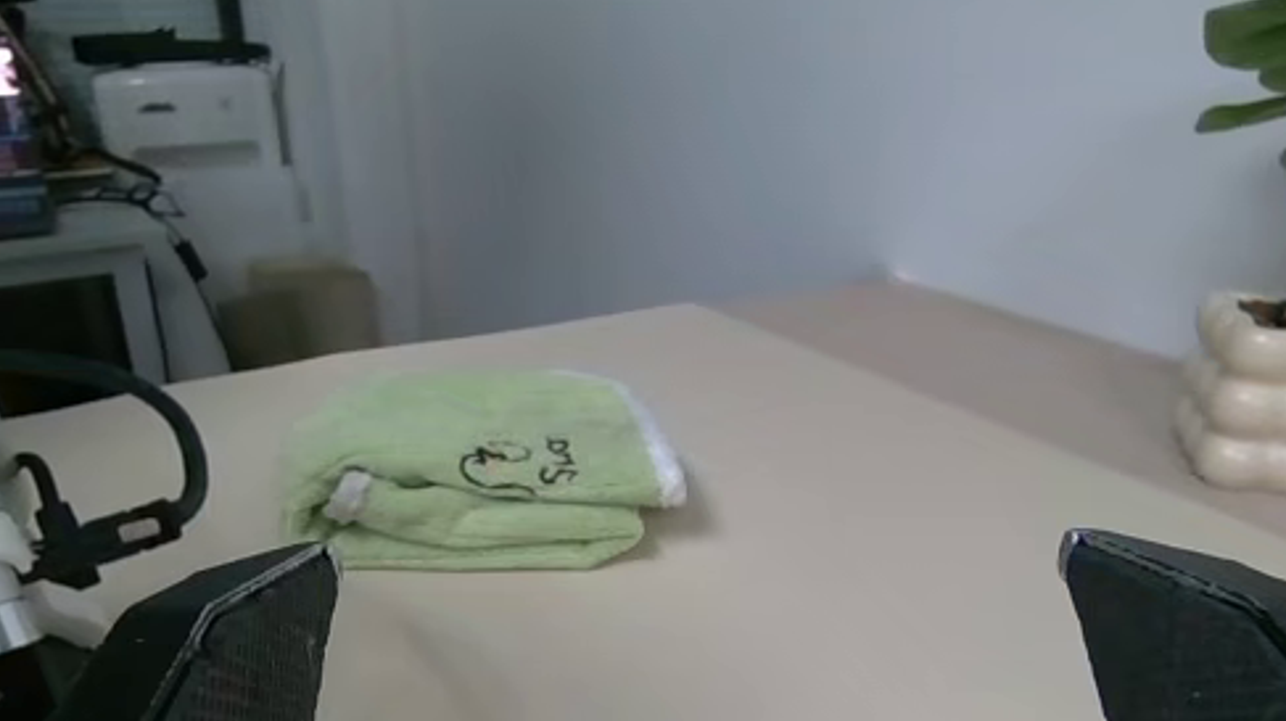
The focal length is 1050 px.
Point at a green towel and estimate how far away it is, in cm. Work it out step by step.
Position in the image: (463, 471)
Endpoints: (286, 471), (679, 471)
Size in the image = 679 - 286 = 393 px
Actual size: about 16.6 cm
Distance = focal length * actual size / size in the image = 1050 * 16.6 / 393 = 44.4 cm
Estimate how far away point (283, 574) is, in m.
0.089
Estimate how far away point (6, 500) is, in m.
0.282
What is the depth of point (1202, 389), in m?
0.529
